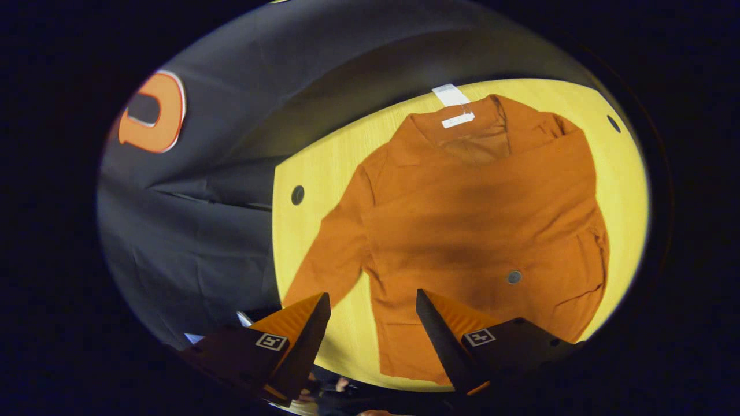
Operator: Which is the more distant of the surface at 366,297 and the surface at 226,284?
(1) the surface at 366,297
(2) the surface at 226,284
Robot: 2
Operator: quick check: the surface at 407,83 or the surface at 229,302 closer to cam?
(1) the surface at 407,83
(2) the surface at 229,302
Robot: 1
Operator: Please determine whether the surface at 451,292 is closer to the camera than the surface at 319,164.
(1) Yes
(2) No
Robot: 1
